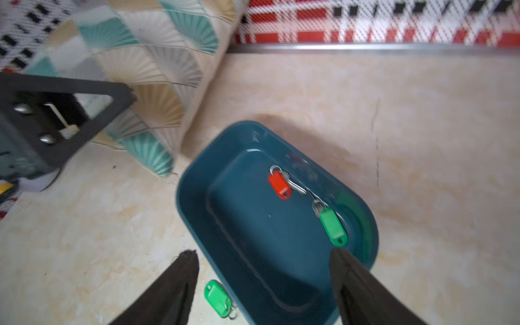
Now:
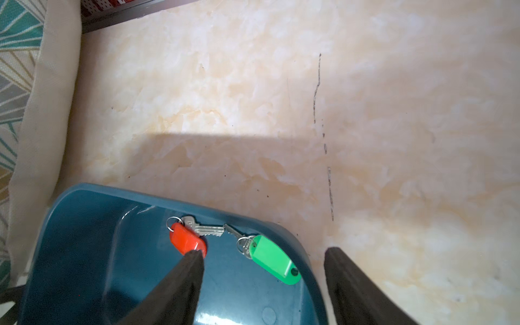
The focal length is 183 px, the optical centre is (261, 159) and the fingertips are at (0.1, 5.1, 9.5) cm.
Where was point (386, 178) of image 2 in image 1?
[413, 169]
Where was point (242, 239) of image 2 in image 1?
[318, 203]
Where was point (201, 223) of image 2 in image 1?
[292, 180]
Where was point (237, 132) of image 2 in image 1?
[320, 128]
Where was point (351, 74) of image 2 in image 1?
[396, 112]
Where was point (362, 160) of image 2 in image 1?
[399, 157]
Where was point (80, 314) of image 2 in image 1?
[192, 197]
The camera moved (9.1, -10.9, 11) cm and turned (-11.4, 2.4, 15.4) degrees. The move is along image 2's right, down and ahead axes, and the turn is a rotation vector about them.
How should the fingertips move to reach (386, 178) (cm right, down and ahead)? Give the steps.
Match in image 1: (413, 169)
Lens distortion: small
Corrected for the turn = (413, 169) rotated by (11.4, -2.4, -15.4) degrees = (397, 93)
Disparity in y = 93 − 178 = -85 px
Pixels from centre = 93 − 159 = -66 px
Depth = (focal length × move down − pixels from centre × move ahead) ÷ disparity = (183 × (-10.9) − (-66) × 11) ÷ (-85) = (-1994.7 − (-726)) ÷ (-85) = -1268.7 ÷ (-85) = 14.9 cm
Right of the camera = (x − centre x) × depth ÷ focal length = (386 − 261) × 14.9 ÷ 183 = 10.2 cm
Down from the camera = (y − centre y) × depth ÷ focal length = (178 − 159) × 14.9 ÷ 183 = 1.5 cm
From the fingertips = (right, down, depth) − fingertips = (10.2, 1.5, 14.9) − (0.1, 5.1, 9.5) = (10.1, -3.6, 5.4) cm
Between the fingers? no
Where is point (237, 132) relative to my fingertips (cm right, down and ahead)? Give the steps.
Match in image 1: (320, 128)
Lens distortion: small
Corrected for the turn = (320, 128) rotated by (11.4, -2.4, -15.4) degrees = (299, 75)
Disparity in x = 299 − 237 = 62 px
Pixels from centre = 299 − 261 = 38 px
Depth = (focal length × move right − pixels from centre × move ahead) ÷ disparity = (183 × 9.1 − 38 × 11) ÷ 62 = (1665.3 − 418) ÷ 62 = 1247.3 ÷ 62 = 20.1 cm
Right of the camera ≈ -2.6 cm
Down from the camera ≈ -2.8 cm
From the fingertips = (right, down, depth) − fingertips = (-2.6, -2.8, 20.1) − (0.1, 5.1, 9.5) = (-2.7, -7.9, 10.6) cm
Between the fingers? no
